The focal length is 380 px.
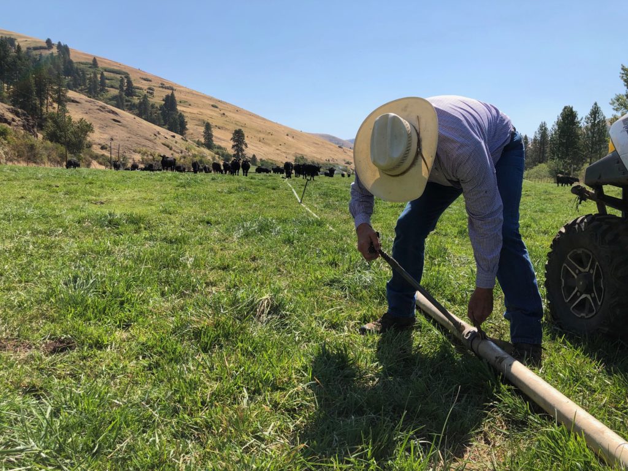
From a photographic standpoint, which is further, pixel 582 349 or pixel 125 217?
pixel 125 217

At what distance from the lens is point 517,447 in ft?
6.18

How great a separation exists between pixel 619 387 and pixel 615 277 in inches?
29.3

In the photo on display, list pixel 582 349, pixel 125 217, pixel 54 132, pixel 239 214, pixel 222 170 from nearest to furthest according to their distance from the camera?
pixel 582 349 → pixel 125 217 → pixel 239 214 → pixel 222 170 → pixel 54 132

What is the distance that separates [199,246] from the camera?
227 inches

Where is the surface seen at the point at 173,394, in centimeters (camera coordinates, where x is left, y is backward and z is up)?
(83, -224, -94)

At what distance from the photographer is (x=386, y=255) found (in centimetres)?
297

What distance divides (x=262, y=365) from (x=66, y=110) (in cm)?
9353

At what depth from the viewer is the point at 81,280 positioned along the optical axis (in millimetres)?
3691

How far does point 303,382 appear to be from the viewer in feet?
8.04

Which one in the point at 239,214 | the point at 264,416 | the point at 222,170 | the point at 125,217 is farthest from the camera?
the point at 222,170

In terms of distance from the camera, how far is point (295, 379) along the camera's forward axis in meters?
2.45

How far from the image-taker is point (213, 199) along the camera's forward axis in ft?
37.2

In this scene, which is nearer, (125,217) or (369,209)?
(369,209)

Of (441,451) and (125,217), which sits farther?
(125,217)

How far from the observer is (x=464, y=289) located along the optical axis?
166 inches

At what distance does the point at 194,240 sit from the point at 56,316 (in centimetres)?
300

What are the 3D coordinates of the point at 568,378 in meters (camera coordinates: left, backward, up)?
(-1.64, -2.44, -0.92)

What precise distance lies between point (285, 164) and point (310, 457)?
31163 mm

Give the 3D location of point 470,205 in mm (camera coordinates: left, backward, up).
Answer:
(-942, -2279, 183)

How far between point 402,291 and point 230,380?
1591 mm

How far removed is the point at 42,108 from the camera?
7206 cm

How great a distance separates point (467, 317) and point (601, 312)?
3.57 feet
